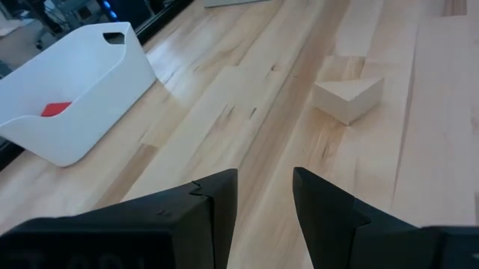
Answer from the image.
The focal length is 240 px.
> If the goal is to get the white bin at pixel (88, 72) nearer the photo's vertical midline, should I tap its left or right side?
left
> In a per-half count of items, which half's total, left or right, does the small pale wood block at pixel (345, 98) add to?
right
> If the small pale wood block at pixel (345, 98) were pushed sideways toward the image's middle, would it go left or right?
left
